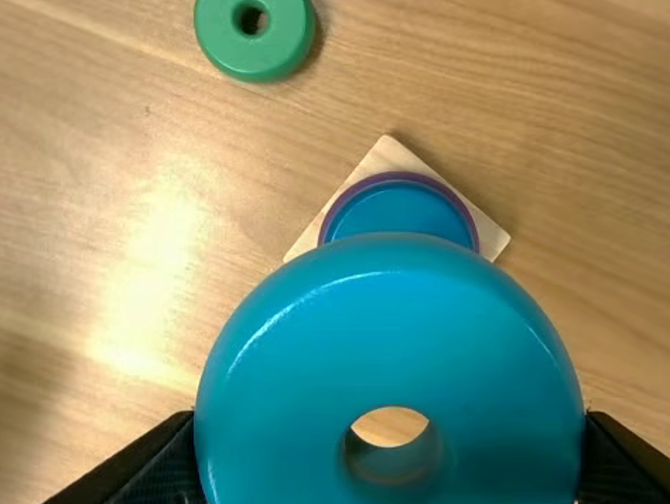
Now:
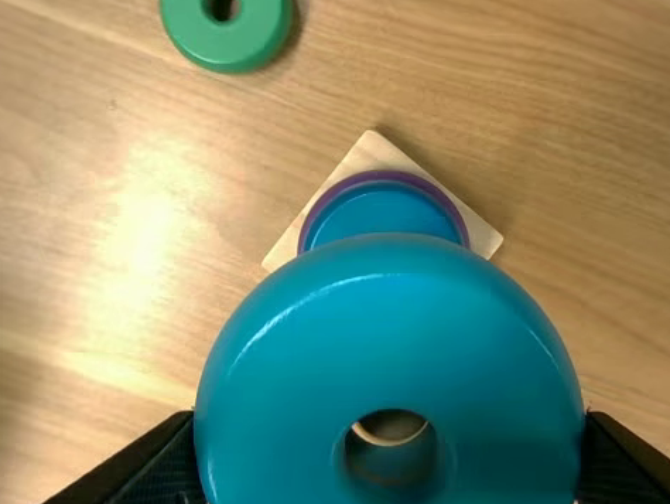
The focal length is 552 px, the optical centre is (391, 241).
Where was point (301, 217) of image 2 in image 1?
[321, 216]
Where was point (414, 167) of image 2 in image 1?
[427, 170]
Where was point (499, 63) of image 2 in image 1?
[507, 74]
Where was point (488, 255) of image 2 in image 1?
[494, 254]
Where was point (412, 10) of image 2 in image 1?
[425, 26]
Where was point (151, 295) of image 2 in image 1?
[178, 290]
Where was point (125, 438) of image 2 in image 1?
[149, 427]
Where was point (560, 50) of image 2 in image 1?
[563, 63]
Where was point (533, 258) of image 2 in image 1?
[539, 258]
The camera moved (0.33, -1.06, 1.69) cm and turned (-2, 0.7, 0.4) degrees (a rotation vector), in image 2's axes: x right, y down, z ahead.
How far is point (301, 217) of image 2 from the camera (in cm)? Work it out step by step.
Same point in image 1: (321, 216)
Lens distortion: small
With the camera's turn undone = (321, 216) rotated by (2, -0.7, -0.4) degrees = (314, 197)
Parallax in y = 197 − 217 = -20 px
Pixels from centre = 197 − 241 = -44 px
Depth = (focal length × move down − pixels from centre × move ahead) ÷ parallax = (552 × (-1.06) − (-44) × 1.69) ÷ (-20) = (-585.12 − (-74.36)) ÷ (-20) = -510.76 ÷ (-20) = 25.5 cm
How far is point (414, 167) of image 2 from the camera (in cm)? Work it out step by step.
Same point in image 1: (427, 170)
Lens distortion: small
With the camera's turn undone = (427, 170) rotated by (2, -0.7, -0.4) degrees = (420, 150)
Parallax in y = 150 − 167 = -17 px
Pixels from centre = 150 − 241 = -91 px
Depth = (focal length × move down − pixels from centre × move ahead) ÷ parallax = (552 × (-1.06) − (-91) × 1.69) ÷ (-17) = (-585.12 − (-153.79)) ÷ (-17) = -431.33 ÷ (-17) = 25.4 cm
